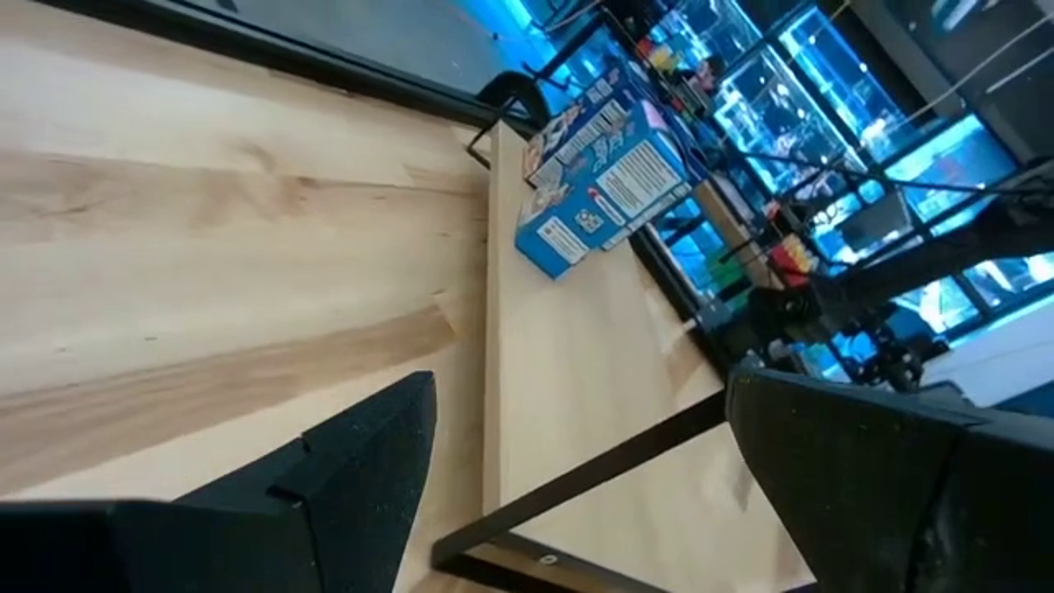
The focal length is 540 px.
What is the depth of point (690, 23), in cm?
346.3
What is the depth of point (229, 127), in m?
0.315
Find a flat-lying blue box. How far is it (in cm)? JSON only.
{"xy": [623, 180], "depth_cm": 35.4}
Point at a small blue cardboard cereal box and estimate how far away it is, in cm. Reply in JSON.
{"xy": [598, 109], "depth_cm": 43.6}
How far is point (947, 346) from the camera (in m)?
2.834
